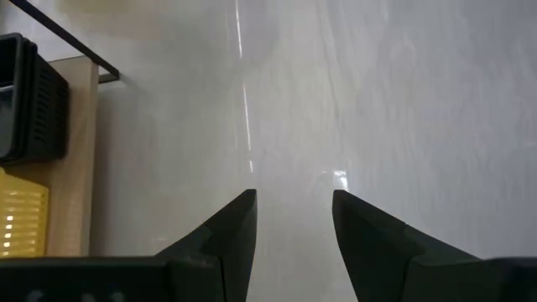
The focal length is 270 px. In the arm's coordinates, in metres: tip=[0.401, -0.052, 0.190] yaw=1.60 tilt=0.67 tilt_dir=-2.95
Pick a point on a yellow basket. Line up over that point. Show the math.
Yellow basket: pixel (23, 194)
Spot straight below the gripper: (303, 226)
Offset right in the image: about -0.247 m
Offset up in the image: about 0.024 m
Image right, in the arm's axes = (cos(yaw), sin(yaw)) = (cos(1.60), sin(1.60)) = (-0.029, 1.000)
Image up, in the arm's axes = (-sin(yaw), cos(yaw)) = (-1.000, -0.029)
Move = offset right * image right + offset up * image up = -0.247 * (-0.029, 1.000) + 0.024 * (-1.000, -0.029) = (-0.017, -0.248) m
Goal = tip + move = (0.401, -0.052) + (-0.017, -0.248) = (0.384, -0.300) m
Distance to move = sqrt((-0.017)^2 + (-0.248)^2) = 0.249 m
Lined up before the move (within 0.02 m)? 0.249 >= 0.02, so no
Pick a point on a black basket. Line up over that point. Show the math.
Black basket: pixel (34, 106)
Spot straight below the gripper: (303, 226)
Offset right in the image: about -0.233 m
Offset up in the image: about 0.099 m
Image right, in the arm's axes = (cos(yaw), sin(yaw)) = (cos(1.60), sin(1.60)) = (-0.029, 1.000)
Image up, in the arm's axes = (-sin(yaw), cos(yaw)) = (-1.000, -0.029)
Move = offset right * image right + offset up * image up = -0.233 * (-0.029, 1.000) + 0.099 * (-1.000, -0.029) = (-0.092, -0.236) m
Goal = tip + move = (0.401, -0.052) + (-0.092, -0.236) = (0.309, -0.288) m
Distance to move = sqrt((-0.092)^2 + (-0.236)^2) = 0.253 m
Lined up before the move (within 0.02 m)? 0.253 >= 0.02, so no
